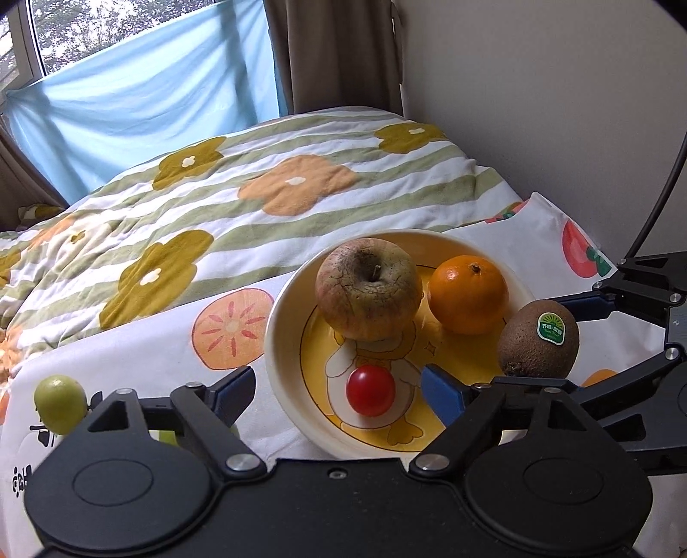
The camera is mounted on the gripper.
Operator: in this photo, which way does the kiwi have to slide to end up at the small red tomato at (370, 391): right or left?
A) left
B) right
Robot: A
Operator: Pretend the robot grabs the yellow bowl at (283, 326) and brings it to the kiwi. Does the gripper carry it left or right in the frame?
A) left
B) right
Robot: B
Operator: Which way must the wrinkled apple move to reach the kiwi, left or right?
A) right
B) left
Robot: A
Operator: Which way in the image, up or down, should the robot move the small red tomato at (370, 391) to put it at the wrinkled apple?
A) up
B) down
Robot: A
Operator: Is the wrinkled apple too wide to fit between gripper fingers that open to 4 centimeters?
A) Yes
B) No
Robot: A
